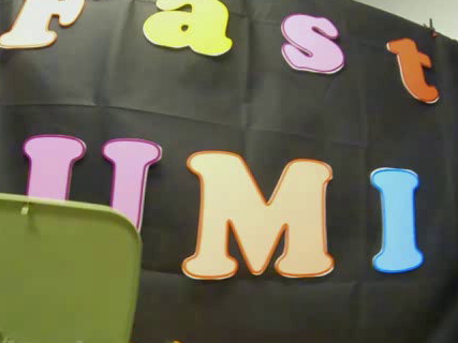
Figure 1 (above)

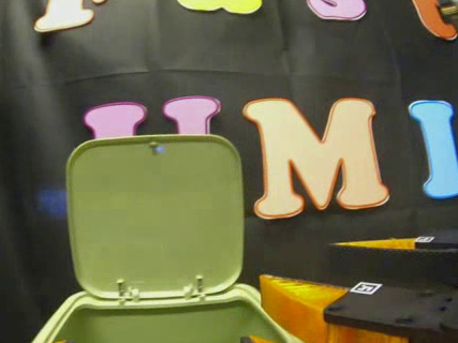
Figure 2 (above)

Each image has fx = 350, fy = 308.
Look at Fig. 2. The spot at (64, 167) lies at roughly 71cm from the camera.
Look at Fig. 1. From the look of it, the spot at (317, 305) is 69cm from the camera.
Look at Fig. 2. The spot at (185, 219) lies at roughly 36cm from the camera.
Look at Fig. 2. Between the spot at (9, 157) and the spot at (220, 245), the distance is 61cm.
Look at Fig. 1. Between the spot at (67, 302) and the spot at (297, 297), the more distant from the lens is the spot at (297, 297).
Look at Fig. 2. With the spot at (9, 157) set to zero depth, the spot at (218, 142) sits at -33cm.
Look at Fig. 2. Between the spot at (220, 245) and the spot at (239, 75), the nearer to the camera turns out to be the spot at (220, 245).
